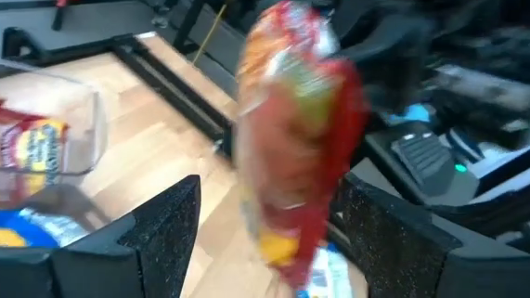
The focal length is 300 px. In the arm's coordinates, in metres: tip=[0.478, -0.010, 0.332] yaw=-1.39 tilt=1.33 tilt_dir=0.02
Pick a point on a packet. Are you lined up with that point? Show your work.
Packet: pixel (299, 122)
Spot straight below the gripper: below the image
Offset right in the image ≈ -0.002 m
Offset up in the image ≈ 0.013 m
Image right, in the arm's axes = (cos(yaw), sin(yaw)) = (cos(-1.39), sin(-1.39)) = (0.180, -0.984)
Image up, in the arm's axes = (-sin(yaw), cos(yaw)) = (0.984, 0.180)
Move = offset right · image right + offset up · image up = -0.002 · (0.180, -0.984) + 0.013 · (0.984, 0.180) = (0.012, 0.004) m
Target = tip + move = (0.478, -0.010) + (0.012, 0.004) = (0.490, -0.006) m
Distance to move = √(0.012² + 0.004²) = 0.013 m
Lined up (within 0.02 m)? 0.013 < 0.02, so yes
